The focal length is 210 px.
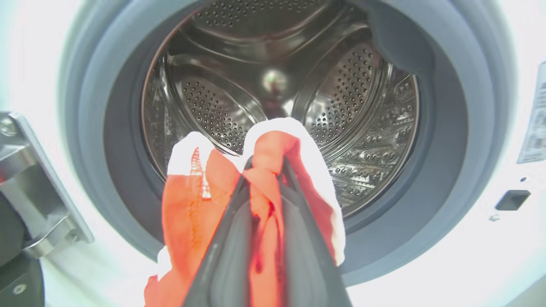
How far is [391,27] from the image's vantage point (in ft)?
0.480

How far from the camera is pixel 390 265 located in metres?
0.222

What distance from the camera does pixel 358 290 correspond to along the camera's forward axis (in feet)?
0.838

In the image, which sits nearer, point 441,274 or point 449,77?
point 449,77

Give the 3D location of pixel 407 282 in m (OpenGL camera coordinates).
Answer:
(0.164, -0.164, -0.243)

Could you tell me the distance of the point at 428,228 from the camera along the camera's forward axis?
0.196m

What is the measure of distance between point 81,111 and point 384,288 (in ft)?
1.180

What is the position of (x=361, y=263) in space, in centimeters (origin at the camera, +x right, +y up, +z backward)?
(10.4, -13.6, -23.7)

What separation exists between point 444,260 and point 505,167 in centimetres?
12.4

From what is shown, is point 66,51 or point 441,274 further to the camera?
point 441,274

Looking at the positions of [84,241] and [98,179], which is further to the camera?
[84,241]

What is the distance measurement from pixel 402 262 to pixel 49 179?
354mm

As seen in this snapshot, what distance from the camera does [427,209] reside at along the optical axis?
0.200 metres

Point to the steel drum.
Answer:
(341, 85)

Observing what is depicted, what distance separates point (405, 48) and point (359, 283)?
0.820 feet

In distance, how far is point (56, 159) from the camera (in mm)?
172

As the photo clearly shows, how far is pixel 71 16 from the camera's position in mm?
121

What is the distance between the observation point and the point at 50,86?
0.143m
